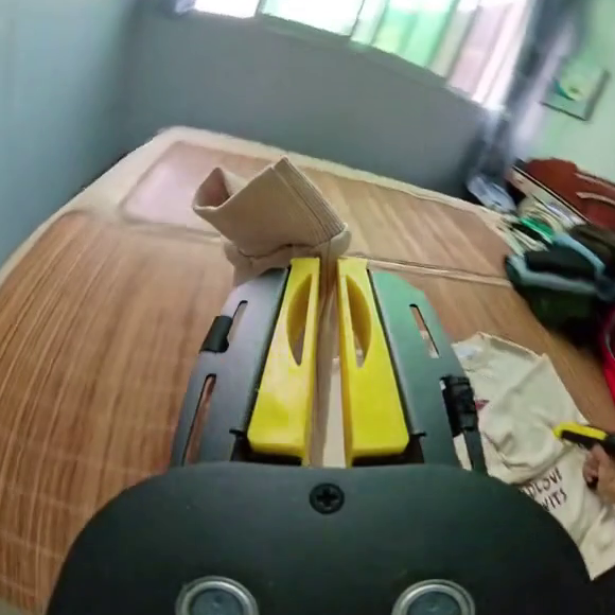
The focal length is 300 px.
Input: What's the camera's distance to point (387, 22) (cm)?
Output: 148.5 centimetres.
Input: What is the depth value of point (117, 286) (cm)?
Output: I'd estimate 48.8 centimetres.
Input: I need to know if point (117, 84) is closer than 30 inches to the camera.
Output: no
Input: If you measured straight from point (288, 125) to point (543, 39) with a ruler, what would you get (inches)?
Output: roughly 90.3 inches
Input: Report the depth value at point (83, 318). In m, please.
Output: Point (83, 318) sits about 0.421 metres away.
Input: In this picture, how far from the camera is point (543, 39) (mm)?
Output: The depth is 1280 millimetres.
